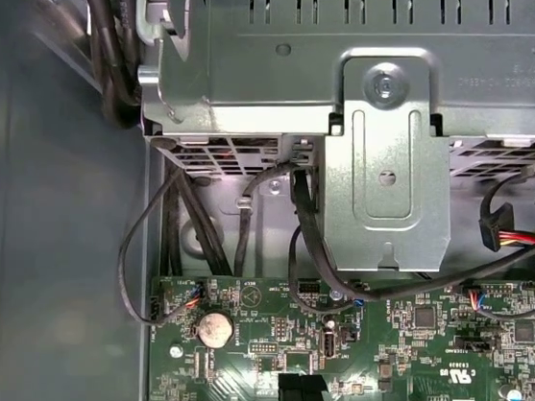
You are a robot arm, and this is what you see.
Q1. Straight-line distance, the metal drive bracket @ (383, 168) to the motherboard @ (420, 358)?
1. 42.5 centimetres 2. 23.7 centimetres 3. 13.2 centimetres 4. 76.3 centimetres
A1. 3. 13.2 centimetres

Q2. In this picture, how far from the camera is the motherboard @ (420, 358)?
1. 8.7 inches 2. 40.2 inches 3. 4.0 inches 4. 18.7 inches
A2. 1. 8.7 inches

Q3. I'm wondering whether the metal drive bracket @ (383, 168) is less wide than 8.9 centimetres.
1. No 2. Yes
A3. 2. Yes

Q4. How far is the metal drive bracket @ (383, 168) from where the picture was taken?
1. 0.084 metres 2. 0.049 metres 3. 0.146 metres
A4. 3. 0.146 metres

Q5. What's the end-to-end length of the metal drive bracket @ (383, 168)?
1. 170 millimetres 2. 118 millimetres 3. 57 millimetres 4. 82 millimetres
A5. 4. 82 millimetres

